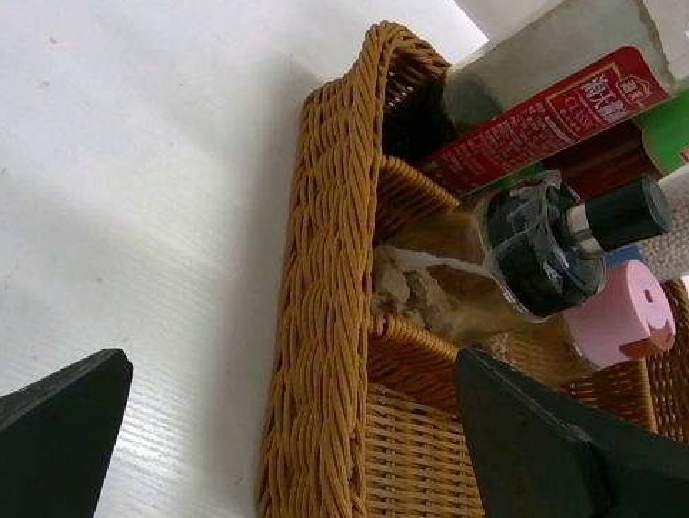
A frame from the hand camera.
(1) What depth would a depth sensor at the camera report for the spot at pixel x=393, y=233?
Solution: 30.9 cm
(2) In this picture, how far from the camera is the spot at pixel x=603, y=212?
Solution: 22.1 cm
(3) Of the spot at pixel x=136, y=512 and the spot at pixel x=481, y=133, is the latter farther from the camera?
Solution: yes
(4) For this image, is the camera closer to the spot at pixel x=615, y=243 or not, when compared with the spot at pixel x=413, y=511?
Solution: yes
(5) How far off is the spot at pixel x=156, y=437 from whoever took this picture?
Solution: 20.8 cm
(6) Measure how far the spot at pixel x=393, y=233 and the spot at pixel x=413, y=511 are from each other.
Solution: 14.5 cm
